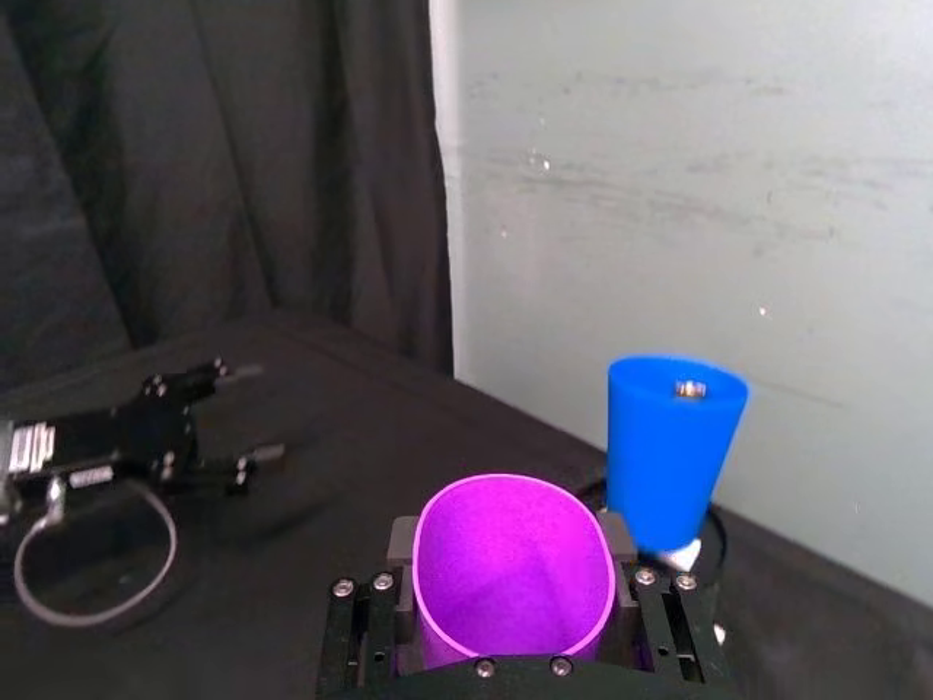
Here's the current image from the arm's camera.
(1) For this photo, is the blue cup at (675, 407) or the purple cup at (513, 560) closer to the camera? Answer in a sentence.
Solution: It's the purple cup.
(2) Quick check: width of the blue cup at (675, 407)? Tell me briefly.
Solution: Something like 2.0 inches.
(3) Roughly how far is the purple cup at (513, 560) from the blue cup at (675, 407) in the actual scene? Tell me briefly.
Solution: Looks like 4.3 inches.
(4) Check the length of the blue cup at (675, 407). Tell me briefly.
Solution: Around 3.6 inches, longest side.
